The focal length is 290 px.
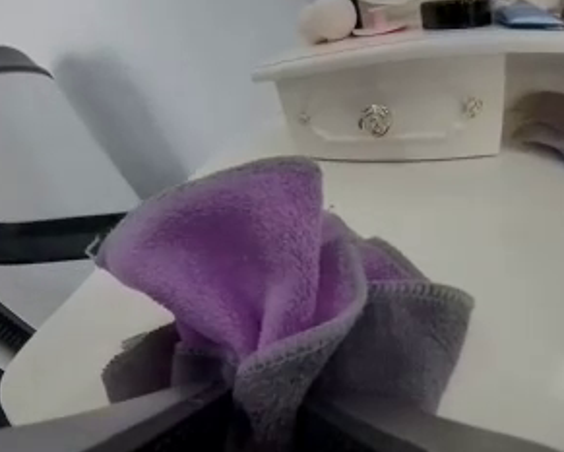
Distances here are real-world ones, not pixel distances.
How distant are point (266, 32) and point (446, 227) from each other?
326 millimetres

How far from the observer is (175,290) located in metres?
0.106

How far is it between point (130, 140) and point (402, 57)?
0.586 metres

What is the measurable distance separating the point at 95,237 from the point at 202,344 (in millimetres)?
375

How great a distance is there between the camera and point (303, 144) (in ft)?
0.849

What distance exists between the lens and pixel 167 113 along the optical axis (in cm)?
49.1

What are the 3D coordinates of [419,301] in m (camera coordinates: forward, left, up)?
(0.103, -0.052, -0.028)

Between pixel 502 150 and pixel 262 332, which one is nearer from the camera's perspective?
pixel 262 332

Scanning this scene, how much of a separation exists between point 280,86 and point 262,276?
0.603 ft

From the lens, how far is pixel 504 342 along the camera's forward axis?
103 millimetres

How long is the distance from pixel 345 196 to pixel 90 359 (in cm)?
20.9

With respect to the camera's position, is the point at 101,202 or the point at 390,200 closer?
the point at 390,200

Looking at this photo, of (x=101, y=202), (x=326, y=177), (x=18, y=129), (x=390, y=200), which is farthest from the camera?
(x=101, y=202)

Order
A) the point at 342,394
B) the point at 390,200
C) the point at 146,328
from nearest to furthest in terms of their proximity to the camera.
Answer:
the point at 342,394 → the point at 146,328 → the point at 390,200

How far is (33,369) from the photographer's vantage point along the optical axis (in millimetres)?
159

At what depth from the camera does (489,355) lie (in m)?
0.101

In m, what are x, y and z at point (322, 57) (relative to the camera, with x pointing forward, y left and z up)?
(0.187, -0.029, 0.115)

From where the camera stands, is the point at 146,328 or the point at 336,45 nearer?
the point at 146,328

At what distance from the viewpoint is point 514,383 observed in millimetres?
89

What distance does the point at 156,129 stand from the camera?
0.528 metres

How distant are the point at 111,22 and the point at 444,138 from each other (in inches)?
21.20

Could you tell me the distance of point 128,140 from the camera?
23.01 inches

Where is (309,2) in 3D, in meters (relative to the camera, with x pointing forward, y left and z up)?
(0.298, -0.035, 0.258)
